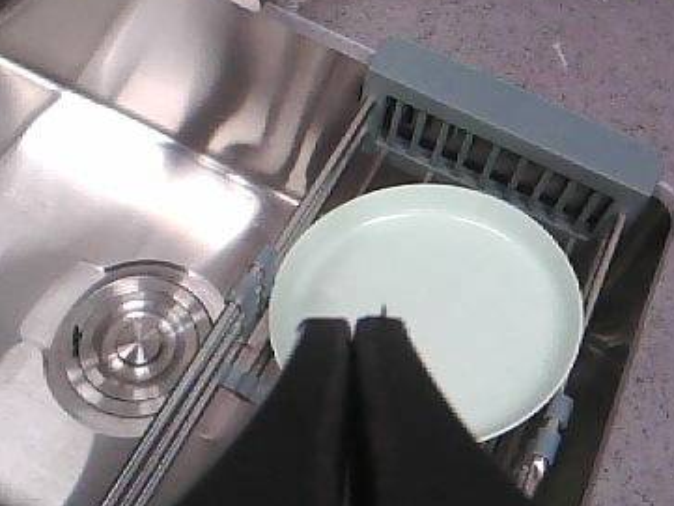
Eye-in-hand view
The spot at <430, 486> sits 80 mm from the camera.
Comparing the spot at <342, 211> and the spot at <266, 168>, the smaller distance from the camera belongs to the spot at <342, 211>.
Depth comparison of the spot at <124, 126> and the spot at <389, 450>: the farther is the spot at <124, 126>.
Between the spot at <236, 139> and the spot at <297, 251>, the lens is nearest to the spot at <297, 251>.
The spot at <389, 450> lies at a distance from the spot at <266, 168> of about 665 mm.
